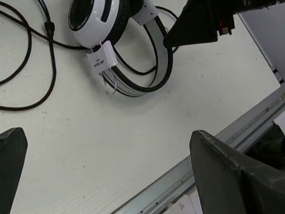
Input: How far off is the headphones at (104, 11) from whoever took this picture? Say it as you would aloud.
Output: three hundred eighty-nine millimetres
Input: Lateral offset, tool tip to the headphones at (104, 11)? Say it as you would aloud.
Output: thirteen millimetres to the left
